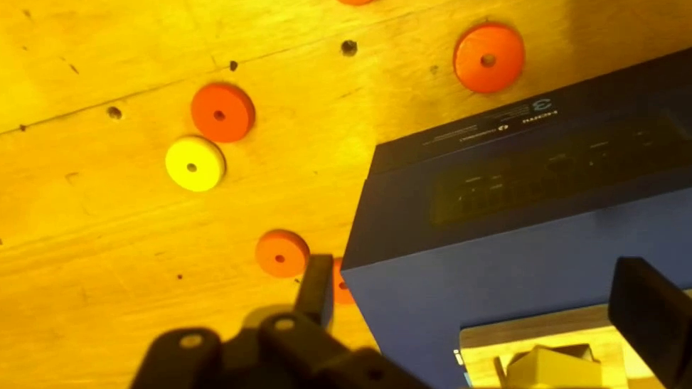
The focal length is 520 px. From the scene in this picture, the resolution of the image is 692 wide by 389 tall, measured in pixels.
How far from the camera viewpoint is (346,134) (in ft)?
1.064

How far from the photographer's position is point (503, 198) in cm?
21.8

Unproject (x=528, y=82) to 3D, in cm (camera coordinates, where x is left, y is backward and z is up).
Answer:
(-10.2, -28.7, 6.2)

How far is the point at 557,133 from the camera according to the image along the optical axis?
24.4 centimetres

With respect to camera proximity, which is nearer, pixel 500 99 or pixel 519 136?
pixel 519 136

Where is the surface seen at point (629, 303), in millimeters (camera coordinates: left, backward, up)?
(-82, -146, -32)

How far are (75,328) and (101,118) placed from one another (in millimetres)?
218

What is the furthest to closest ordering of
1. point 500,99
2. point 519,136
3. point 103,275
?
1. point 103,275
2. point 500,99
3. point 519,136

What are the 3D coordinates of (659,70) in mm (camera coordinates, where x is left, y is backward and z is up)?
(-157, -254, 62)

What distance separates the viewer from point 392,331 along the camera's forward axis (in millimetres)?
235

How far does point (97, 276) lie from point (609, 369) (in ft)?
1.244

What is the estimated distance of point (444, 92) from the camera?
0.980 feet

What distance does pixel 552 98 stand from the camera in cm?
27.7

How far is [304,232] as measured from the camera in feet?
1.217

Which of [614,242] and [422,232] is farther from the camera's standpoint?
[422,232]

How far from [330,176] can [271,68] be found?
0.077 metres

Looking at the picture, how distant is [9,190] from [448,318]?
0.340 m

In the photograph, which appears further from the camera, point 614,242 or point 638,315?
point 614,242

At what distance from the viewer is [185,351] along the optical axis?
104mm

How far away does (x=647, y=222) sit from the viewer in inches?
7.25

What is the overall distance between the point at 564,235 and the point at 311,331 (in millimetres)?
122

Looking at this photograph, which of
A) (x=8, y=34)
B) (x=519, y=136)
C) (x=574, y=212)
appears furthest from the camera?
(x=8, y=34)

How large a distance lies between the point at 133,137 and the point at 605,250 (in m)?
0.292
